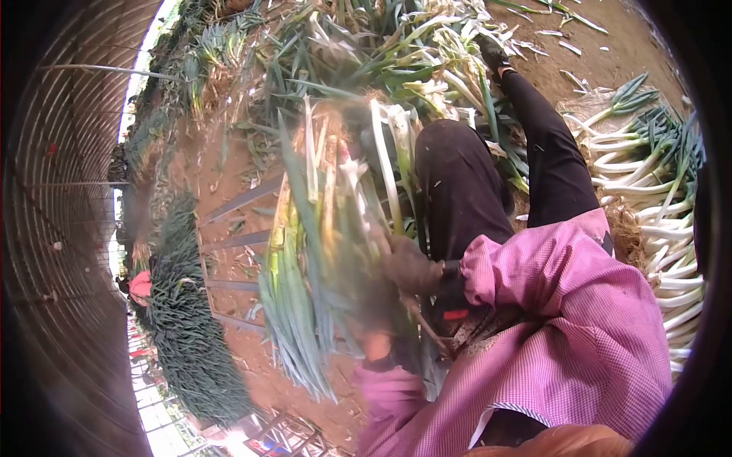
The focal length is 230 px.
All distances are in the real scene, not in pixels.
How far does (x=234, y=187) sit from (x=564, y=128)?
167.1 cm

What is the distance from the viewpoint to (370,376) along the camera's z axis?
1.154 feet

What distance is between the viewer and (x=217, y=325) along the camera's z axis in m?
1.53

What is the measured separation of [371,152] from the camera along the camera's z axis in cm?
51.3

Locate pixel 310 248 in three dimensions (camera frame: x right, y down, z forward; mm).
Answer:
(-116, 65, 575)

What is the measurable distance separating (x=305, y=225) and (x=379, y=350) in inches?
13.11

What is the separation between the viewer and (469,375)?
0.21 m

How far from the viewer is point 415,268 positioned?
334 mm

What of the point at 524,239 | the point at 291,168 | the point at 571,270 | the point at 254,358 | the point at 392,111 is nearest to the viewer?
the point at 571,270

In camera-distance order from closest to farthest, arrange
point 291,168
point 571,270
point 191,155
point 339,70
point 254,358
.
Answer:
point 571,270 < point 291,168 < point 339,70 < point 254,358 < point 191,155

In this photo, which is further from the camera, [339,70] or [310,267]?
[339,70]

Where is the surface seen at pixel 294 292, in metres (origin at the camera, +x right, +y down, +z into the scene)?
(-0.156, 0.175, 0.557)

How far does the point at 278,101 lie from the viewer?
1023mm

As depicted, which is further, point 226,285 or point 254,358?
point 254,358

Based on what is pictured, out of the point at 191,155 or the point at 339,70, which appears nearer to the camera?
the point at 339,70

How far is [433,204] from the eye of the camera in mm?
363

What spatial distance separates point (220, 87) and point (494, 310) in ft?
6.83

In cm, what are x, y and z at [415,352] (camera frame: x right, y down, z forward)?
(12.1, 26.9, 41.9)

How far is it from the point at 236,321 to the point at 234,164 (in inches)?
40.68

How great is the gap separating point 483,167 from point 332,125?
1.243ft

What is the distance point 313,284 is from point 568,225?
57.1 centimetres

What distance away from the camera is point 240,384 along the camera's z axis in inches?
64.15

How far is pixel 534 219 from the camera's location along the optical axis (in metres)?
0.37
